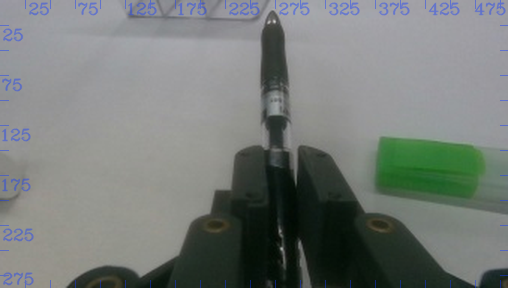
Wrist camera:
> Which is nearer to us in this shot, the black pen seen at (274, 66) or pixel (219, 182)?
The black pen seen at (274, 66)
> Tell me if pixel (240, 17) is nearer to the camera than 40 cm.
Yes
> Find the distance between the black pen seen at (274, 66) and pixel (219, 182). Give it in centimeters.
7 cm
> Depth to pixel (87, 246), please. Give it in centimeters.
16 cm
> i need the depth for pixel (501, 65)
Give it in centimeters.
19 cm
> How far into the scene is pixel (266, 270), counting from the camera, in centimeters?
8 cm
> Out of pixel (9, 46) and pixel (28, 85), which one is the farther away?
Pixel (9, 46)
